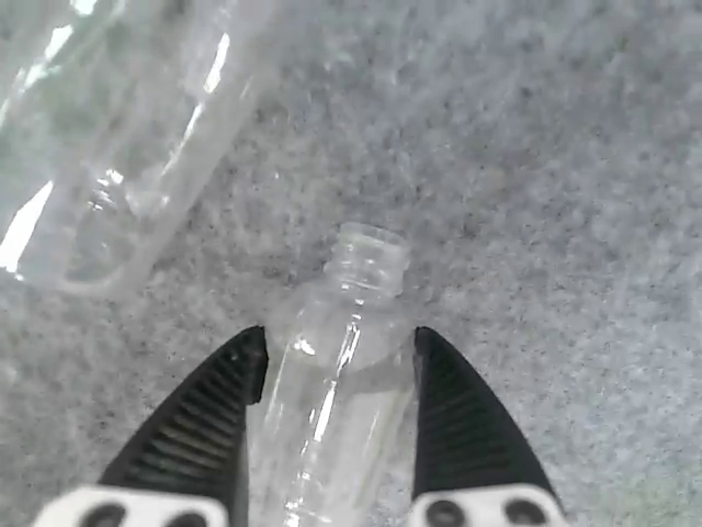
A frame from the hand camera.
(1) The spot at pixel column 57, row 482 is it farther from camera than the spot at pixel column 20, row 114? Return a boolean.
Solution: true
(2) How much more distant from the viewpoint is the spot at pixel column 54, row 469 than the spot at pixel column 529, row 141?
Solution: ~2.2 cm
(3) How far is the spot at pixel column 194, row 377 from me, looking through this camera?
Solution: ~10.8 cm
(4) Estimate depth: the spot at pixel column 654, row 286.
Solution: ~15.2 cm
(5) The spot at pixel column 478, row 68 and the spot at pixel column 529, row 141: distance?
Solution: ~2.4 cm
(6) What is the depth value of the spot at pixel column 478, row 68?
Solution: ~12.6 cm
